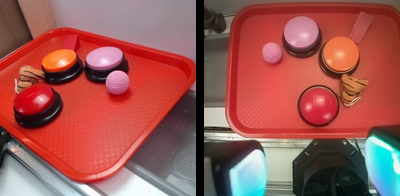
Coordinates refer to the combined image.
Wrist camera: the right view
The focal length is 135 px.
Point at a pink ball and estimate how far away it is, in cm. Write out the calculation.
Location: (271, 53)
Edge pixels: (271, 42), (271, 63)
Span in pixels = 63 - 42 = 21 px
Real span ≈ 4.1 cm
Depth = focal length * real span / span in pixels = 135 * 4.1 / 21 = 26.4 cm
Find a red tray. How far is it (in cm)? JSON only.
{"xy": [242, 110], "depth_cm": 28.7}
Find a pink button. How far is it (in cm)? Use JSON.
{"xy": [301, 34], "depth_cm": 26.3}
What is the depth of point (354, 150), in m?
0.272
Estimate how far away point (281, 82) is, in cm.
29.4
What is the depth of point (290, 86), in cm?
29.4
